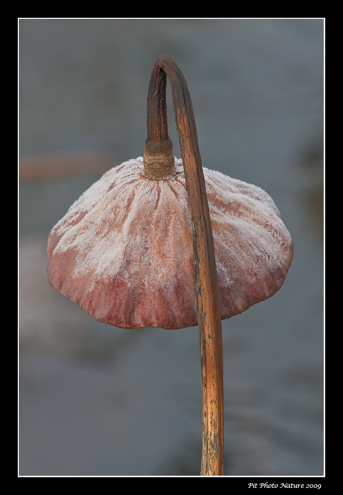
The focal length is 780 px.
Could you estimate how far the curved stem at (200, 253) is from the camera? Relative to the camera, the curved stem at (200, 253) sits at a depth of 29.5 cm.
The curved stem at (200, 253) — how wide is it in reality? The true width of the curved stem at (200, 253) is 0.7 cm.
